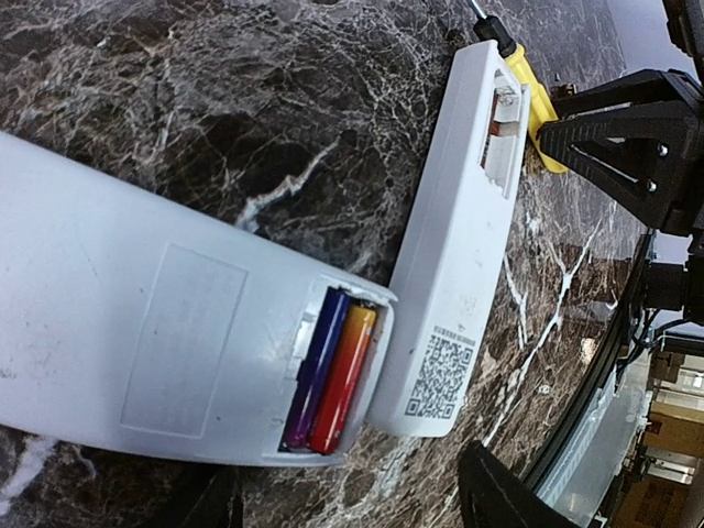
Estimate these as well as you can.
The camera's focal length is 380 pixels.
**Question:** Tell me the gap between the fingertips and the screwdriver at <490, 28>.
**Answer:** Approximately 17.3 cm

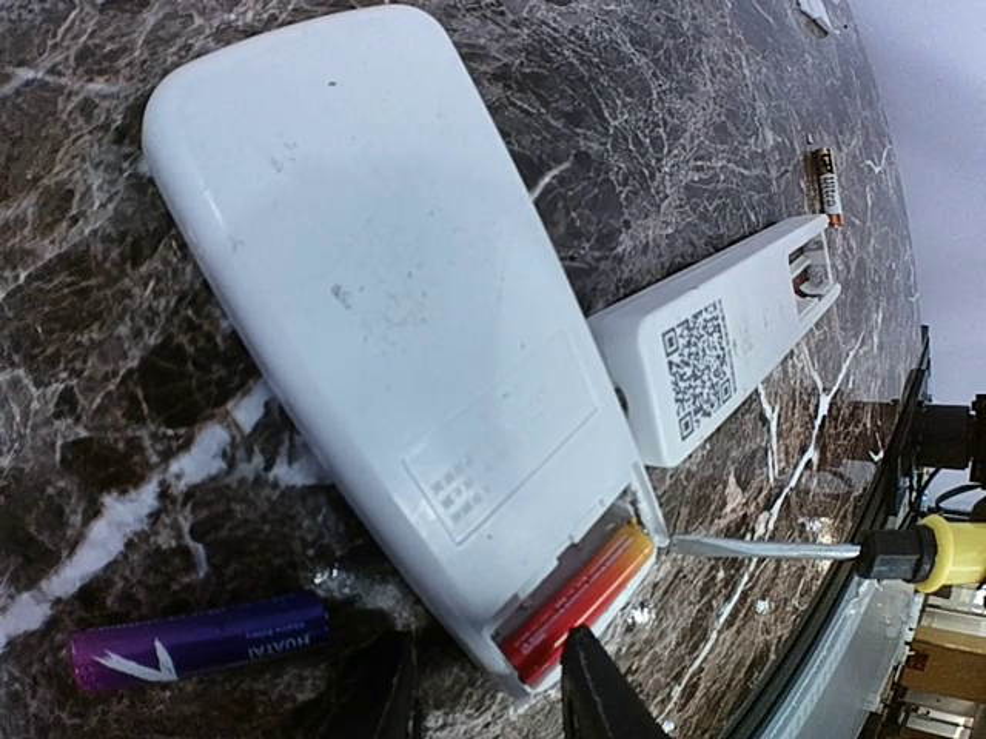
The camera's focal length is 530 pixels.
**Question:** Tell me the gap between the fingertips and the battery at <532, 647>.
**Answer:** Approximately 0.8 cm

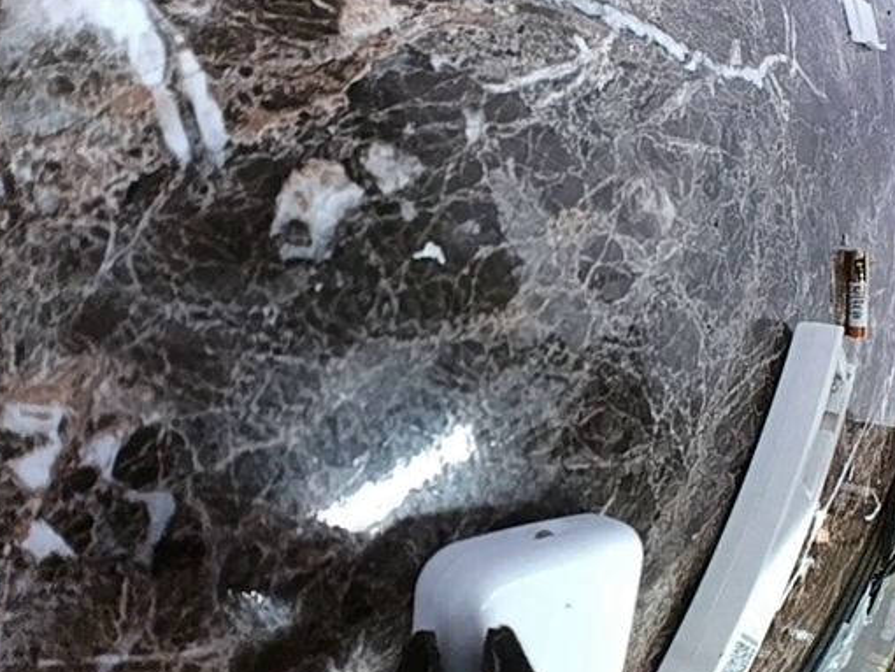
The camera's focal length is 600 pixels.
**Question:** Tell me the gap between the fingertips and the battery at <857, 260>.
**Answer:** Approximately 26.1 cm

